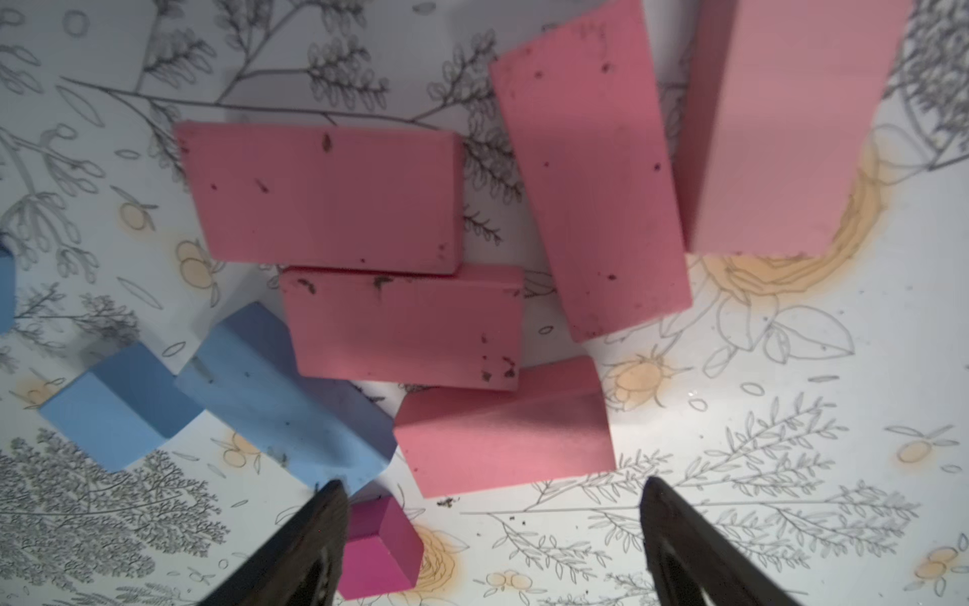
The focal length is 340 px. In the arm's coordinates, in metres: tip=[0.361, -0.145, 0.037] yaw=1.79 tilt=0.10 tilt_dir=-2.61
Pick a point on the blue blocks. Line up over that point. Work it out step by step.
Blue blocks: pixel (283, 398)
Where the gripper would land: (490, 474)
Gap right in the image: about -0.059 m
Gap up in the image: about 0.022 m
Image right, in the arm's axes = (cos(yaw), sin(yaw)) = (cos(1.79), sin(1.79)) = (-0.217, 0.976)
Image up, in the arm's axes = (-sin(yaw), cos(yaw)) = (-0.976, -0.217)
Move = gap right * image right + gap up * image up = -0.059 * (-0.217, 0.976) + 0.022 * (-0.976, -0.217) = (-0.009, -0.062) m
Goal = tip + move = (0.361, -0.145) + (-0.009, -0.062) = (0.352, -0.207) m
Distance to move = sqrt((-0.009)^2 + (-0.062)^2) = 0.063 m
Already lined up (within 0.02 m)? 0.063 >= 0.02, so no
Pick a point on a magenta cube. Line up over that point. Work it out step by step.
Magenta cube: pixel (380, 550)
Where the gripper would land: (490, 474)
Gap right in the image: about -0.039 m
Gap up in the image: about -0.035 m
Image right, in the arm's axes = (cos(yaw), sin(yaw)) = (cos(1.79), sin(1.79)) = (-0.217, 0.976)
Image up, in the arm's axes = (-sin(yaw), cos(yaw)) = (-0.976, -0.217)
Move = gap right * image right + gap up * image up = -0.039 * (-0.217, 0.976) + (-0.035) * (-0.976, -0.217) = (0.043, -0.030) m
Goal = tip + move = (0.361, -0.145) + (0.043, -0.030) = (0.404, -0.175) m
Distance to move = sqrt(0.043^2 + (-0.030)^2) = 0.052 m
Already lined up (within 0.02 m)? 0.052 >= 0.02, so no
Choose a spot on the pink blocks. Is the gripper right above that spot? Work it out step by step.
Pink blocks: pixel (325, 199)
Where the gripper would land: (490, 474)
Gap right in the image: about -0.037 m
Gap up in the image: about 0.074 m
Image right, in the arm's axes = (cos(yaw), sin(yaw)) = (cos(1.79), sin(1.79)) = (-0.217, 0.976)
Image up, in the arm's axes = (-sin(yaw), cos(yaw)) = (-0.976, -0.217)
Move = gap right * image right + gap up * image up = -0.037 * (-0.217, 0.976) + 0.074 * (-0.976, -0.217) = (-0.064, -0.052) m
Goal = tip + move = (0.361, -0.145) + (-0.064, -0.052) = (0.297, -0.197) m
Distance to move = sqrt((-0.064)^2 + (-0.052)^2) = 0.082 m
Lined up (within 0.02 m)? 0.082 >= 0.02, so no
